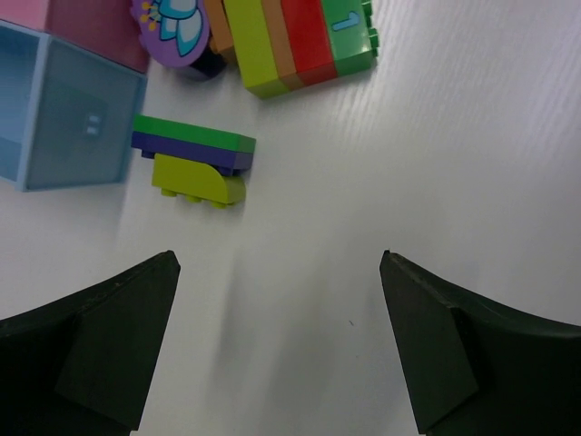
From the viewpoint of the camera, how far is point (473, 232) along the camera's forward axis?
200mm

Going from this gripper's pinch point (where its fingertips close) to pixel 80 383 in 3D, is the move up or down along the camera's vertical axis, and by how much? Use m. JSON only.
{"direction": "down", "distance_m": 0.021}

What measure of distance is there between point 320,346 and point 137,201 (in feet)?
0.510

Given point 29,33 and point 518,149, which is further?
point 518,149

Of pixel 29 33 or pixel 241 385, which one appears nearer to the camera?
pixel 29 33

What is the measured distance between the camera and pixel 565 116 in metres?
0.184

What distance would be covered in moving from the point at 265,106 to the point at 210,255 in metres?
0.102

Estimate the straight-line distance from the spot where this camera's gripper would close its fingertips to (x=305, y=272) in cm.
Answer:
7.7

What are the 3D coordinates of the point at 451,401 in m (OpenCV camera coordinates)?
(0.039, 0.045, 0.086)

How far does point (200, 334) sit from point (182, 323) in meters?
0.015

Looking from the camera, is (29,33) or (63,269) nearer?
(29,33)

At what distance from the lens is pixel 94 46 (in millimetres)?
186

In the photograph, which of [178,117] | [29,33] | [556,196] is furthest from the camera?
[178,117]

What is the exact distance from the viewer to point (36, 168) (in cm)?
17.4

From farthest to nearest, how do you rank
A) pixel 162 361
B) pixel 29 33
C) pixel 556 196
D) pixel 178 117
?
pixel 162 361 → pixel 178 117 → pixel 556 196 → pixel 29 33

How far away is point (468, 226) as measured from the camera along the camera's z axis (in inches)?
7.90

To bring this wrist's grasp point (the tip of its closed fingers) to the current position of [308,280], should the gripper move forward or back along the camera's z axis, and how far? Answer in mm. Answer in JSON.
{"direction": "forward", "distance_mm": 75}

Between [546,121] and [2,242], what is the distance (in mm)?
371

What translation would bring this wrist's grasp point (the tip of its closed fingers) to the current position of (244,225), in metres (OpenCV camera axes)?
(-0.025, -0.014, 0.078)

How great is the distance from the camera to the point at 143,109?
0.758 feet

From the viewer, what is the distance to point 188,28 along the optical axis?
0.187m

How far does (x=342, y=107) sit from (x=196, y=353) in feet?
0.625

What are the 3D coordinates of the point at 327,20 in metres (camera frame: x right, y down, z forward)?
(0.016, -0.097, 0.173)

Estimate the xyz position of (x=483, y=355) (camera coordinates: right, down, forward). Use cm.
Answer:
(3.9, 2.8, 7.2)

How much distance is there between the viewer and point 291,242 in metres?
0.223

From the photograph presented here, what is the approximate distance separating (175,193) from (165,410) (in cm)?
16.7

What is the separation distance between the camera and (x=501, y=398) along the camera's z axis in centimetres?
6.7
